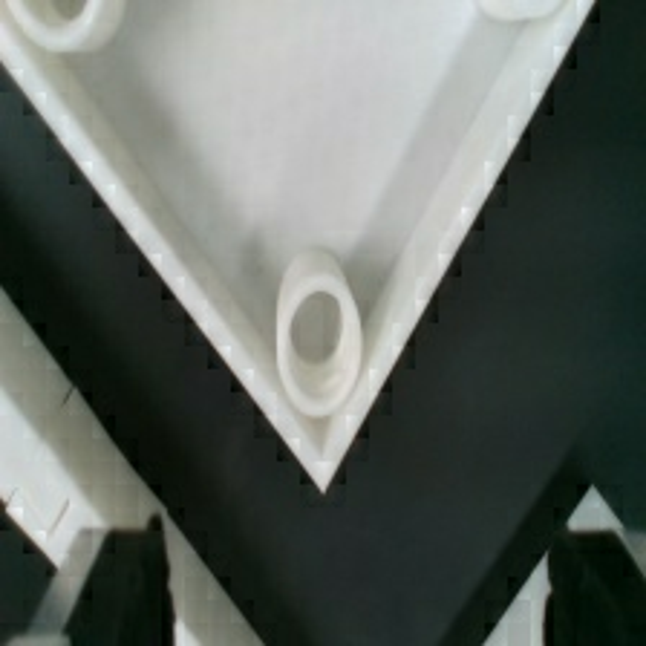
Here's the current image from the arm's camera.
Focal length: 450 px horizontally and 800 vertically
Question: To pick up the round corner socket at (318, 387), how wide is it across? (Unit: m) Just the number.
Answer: 0.032

